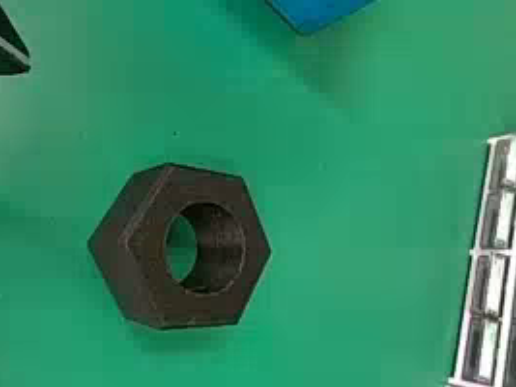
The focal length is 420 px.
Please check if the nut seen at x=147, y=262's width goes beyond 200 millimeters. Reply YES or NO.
NO
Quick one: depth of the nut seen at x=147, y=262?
8.0 inches from the camera.
